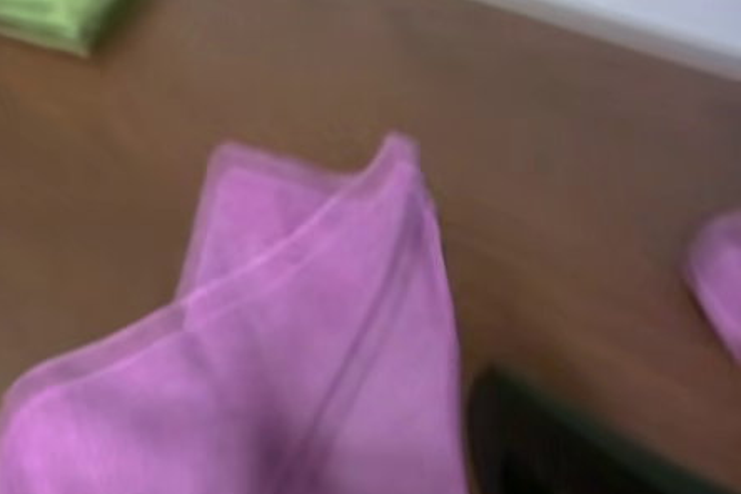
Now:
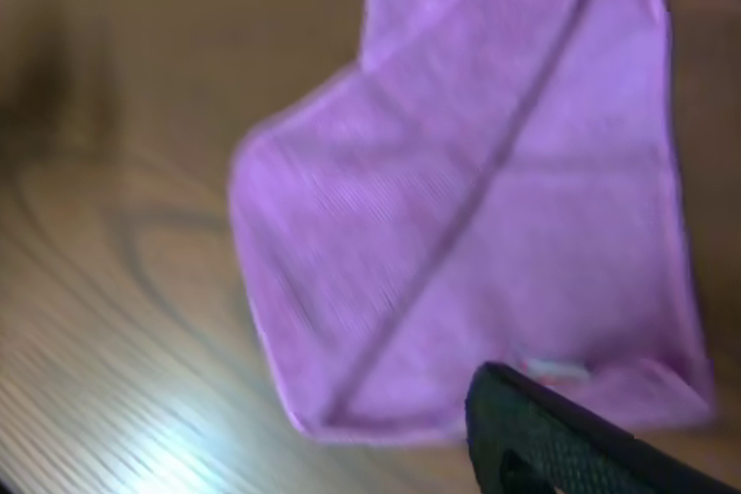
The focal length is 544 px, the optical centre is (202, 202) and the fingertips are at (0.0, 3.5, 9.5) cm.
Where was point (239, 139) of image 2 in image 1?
[21, 375]
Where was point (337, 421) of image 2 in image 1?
out of view
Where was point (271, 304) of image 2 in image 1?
out of view
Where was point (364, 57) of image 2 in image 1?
[185, 302]
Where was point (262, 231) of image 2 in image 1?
out of view
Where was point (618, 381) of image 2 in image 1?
out of view
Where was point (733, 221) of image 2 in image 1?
out of view
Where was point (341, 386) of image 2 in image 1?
out of view
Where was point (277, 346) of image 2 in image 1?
out of view
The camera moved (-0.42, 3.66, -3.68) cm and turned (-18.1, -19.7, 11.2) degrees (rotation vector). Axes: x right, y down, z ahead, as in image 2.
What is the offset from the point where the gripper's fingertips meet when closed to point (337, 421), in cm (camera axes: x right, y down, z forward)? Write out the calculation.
Match in image 1: out of view, so can't triangulate
Depth by eye ≈ 24.2 cm
Right of the camera = (x − centre x) × depth ÷ focal length = (337 − 202) × 24.2 ÷ 544 = 6.0 cm
Down from the camera = (y − centre y) × depth ÷ focal length = (421 − 202) × 24.2 ÷ 544 = 9.7 cm
Offset = (right, down, depth) − fingertips = (6.0, 9.7, 24.2) − (0.0, 3.5, 9.5) = (6.0, 6.2, 14.7) cm
Between the fingers? no
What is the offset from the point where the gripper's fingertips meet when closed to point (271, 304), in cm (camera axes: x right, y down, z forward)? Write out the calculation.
Match in image 1: out of view, so can't triangulate
Depth by eye ≈ 27.2 cm
Right of the camera = (x − centre x) × depth ÷ focal length = (271 − 202) × 27.2 ÷ 544 = 3.4 cm
Down from the camera = (y − centre y) × depth ÷ focal length = (304 − 202) × 27.2 ÷ 544 = 5.1 cm
Offset = (right, down, depth) − fingertips = (3.4, 5.1, 27.2) − (0.0, 3.5, 9.5) = (3.4, 1.6, 17.7) cm
Between the fingers? no
